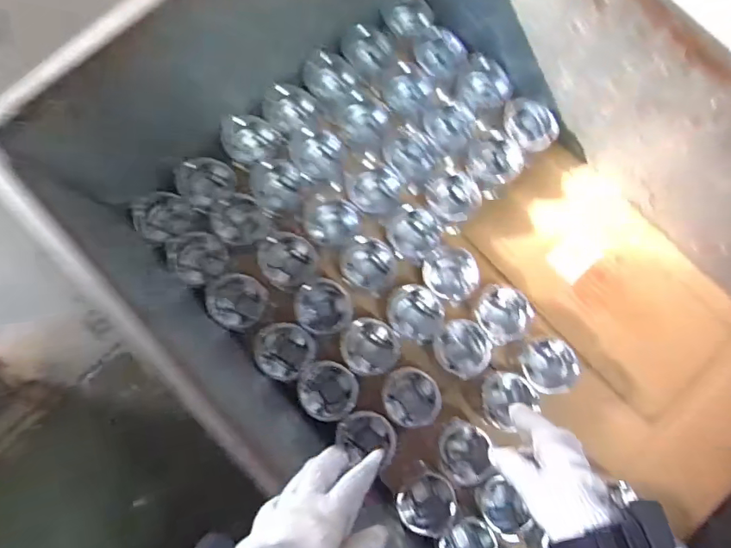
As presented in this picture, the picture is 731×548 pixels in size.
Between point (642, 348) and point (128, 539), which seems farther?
point (128, 539)

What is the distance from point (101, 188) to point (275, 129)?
0.995 feet

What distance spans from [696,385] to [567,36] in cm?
63.7

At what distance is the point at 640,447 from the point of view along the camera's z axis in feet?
2.934

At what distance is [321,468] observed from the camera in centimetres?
44.8

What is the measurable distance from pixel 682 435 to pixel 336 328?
61.6cm

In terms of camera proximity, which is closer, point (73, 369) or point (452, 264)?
point (452, 264)

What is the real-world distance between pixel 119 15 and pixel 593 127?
0.725 m

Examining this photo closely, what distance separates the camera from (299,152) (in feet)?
3.136

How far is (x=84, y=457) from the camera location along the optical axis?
1.321 m

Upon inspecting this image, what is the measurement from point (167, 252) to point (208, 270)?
0.239 feet

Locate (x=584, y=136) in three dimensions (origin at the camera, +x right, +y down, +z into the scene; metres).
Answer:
(0.387, -0.244, 0.899)

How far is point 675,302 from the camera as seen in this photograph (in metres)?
0.903

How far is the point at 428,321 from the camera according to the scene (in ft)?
2.896

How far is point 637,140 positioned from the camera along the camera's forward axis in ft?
2.683

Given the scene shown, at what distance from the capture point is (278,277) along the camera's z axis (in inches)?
35.46

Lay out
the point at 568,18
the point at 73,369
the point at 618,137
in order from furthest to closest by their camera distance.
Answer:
the point at 73,369 > the point at 618,137 > the point at 568,18

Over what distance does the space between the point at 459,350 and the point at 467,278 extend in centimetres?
12.5

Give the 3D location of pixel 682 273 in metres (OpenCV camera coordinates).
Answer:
(0.576, -0.001, 0.913)

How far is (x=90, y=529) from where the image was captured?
1341 millimetres

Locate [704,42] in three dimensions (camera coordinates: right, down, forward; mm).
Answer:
(381, -260, 563)

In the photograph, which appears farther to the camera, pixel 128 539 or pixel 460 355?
pixel 128 539

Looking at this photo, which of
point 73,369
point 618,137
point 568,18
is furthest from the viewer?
point 73,369
